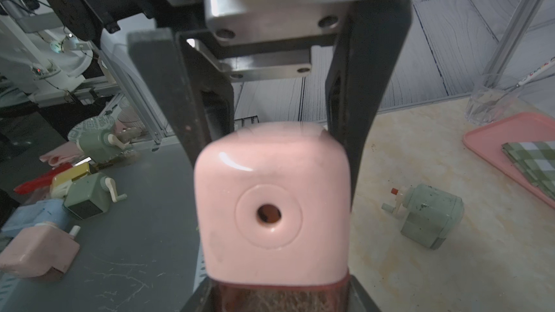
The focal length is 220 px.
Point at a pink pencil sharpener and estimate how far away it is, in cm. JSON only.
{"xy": [272, 175], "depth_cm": 7.0}
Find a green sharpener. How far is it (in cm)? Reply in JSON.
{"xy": [91, 194], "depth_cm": 46.0}
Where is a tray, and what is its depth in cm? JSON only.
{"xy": [528, 126], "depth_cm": 54.0}
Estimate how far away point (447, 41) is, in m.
0.61
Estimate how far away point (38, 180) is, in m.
0.56
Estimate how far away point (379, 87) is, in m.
0.07
